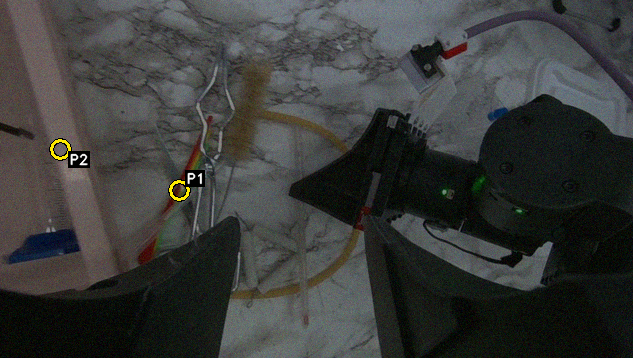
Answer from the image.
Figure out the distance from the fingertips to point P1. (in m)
0.177 meters
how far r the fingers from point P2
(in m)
0.113 meters
